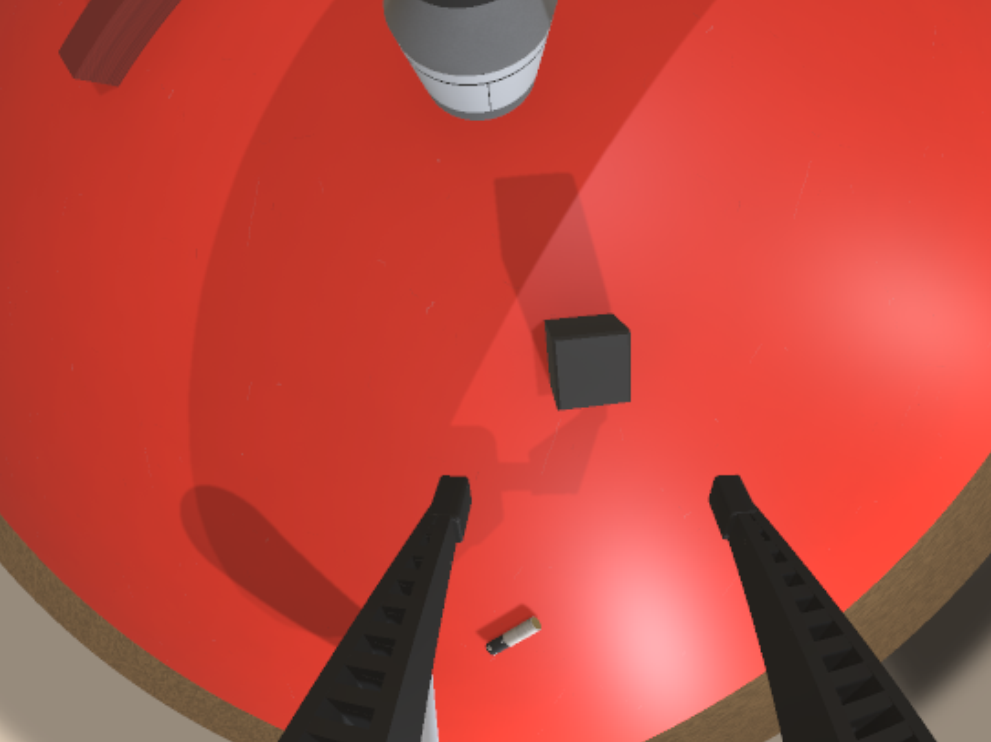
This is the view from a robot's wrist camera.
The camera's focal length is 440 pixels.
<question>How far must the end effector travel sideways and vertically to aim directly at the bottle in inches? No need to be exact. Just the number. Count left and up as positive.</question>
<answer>1, 5</answer>
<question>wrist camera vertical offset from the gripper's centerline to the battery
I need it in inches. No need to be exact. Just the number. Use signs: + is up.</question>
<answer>-7</answer>
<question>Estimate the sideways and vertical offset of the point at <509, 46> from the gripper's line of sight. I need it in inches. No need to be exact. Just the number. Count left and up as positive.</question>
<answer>1, 4</answer>
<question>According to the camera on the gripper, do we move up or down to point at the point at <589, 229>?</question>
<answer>up</answer>
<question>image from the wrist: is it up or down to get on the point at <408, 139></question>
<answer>up</answer>
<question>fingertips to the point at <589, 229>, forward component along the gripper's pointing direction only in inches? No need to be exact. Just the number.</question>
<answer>4</answer>
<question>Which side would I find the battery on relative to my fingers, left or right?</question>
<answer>left</answer>
